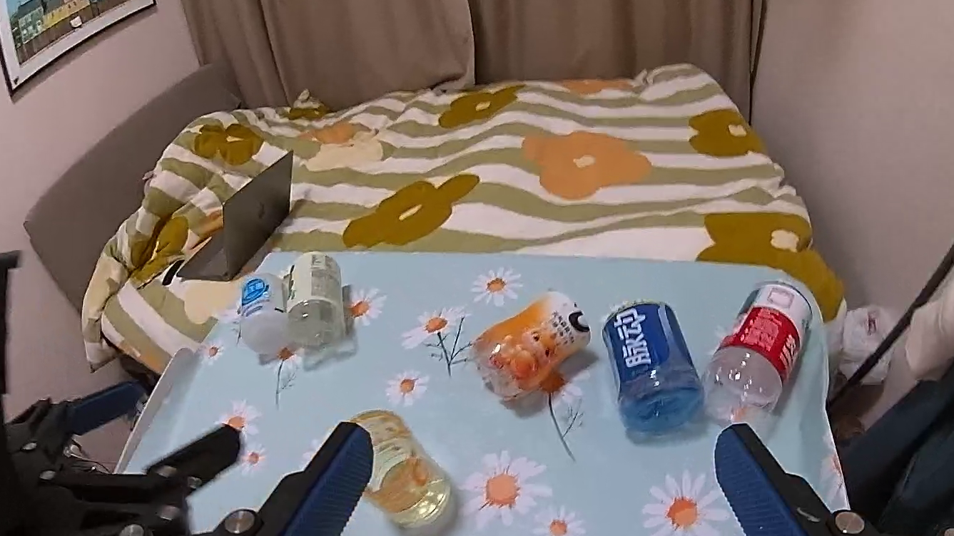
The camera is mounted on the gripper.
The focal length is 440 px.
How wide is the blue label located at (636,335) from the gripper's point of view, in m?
Something like 0.044 metres.
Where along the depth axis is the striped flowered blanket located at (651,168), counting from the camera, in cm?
It's roughly 91.0 centimetres from the lens.
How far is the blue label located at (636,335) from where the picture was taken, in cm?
It's roughly 32.3 centimetres from the lens.
